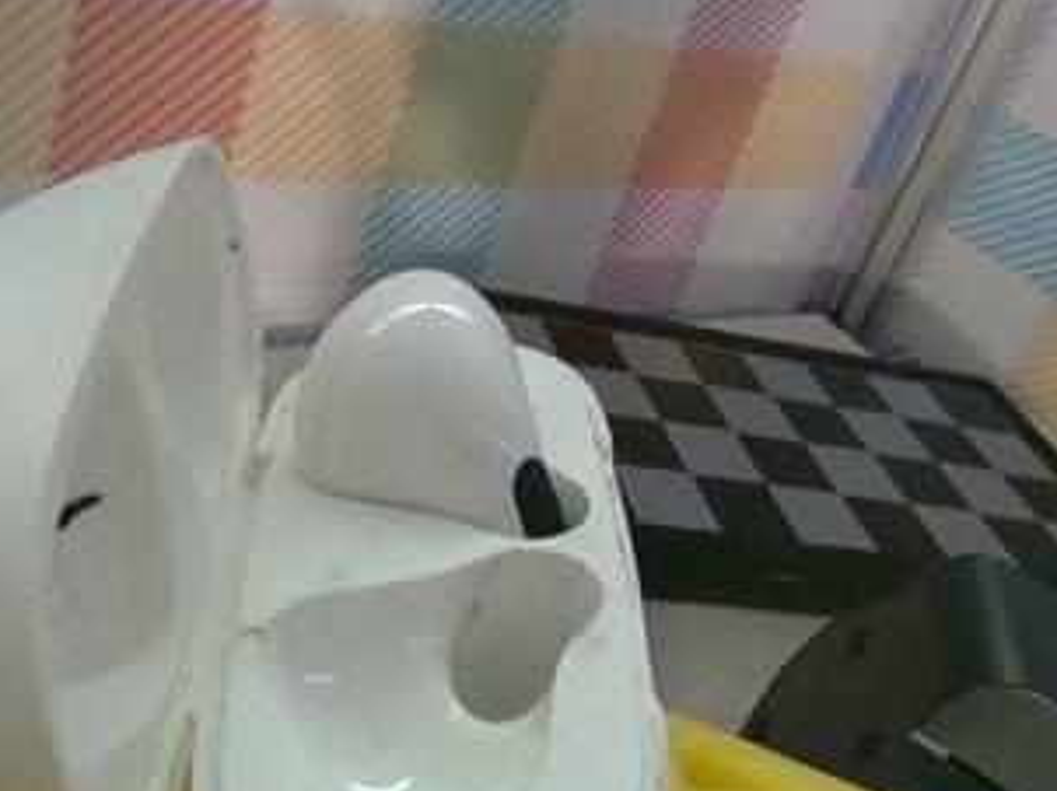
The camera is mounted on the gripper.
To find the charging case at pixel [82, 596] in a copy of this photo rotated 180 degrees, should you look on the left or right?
right
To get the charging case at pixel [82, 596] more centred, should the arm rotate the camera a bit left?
yes
